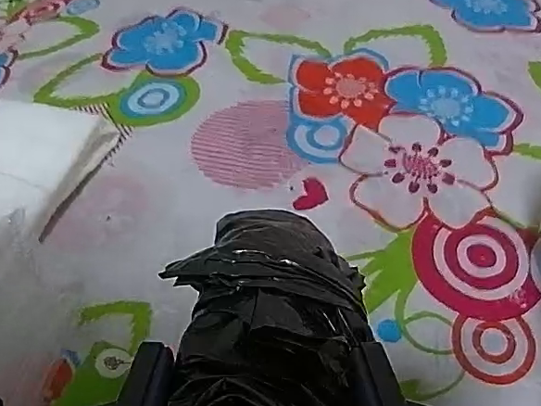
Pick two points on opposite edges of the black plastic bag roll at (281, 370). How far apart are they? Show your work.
True span: about 3.4 cm
Edges: (176, 370), (347, 370)
Apparent span = 347 - 176 = 171 px
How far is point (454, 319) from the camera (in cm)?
18.7
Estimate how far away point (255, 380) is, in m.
0.10
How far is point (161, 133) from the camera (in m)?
0.27
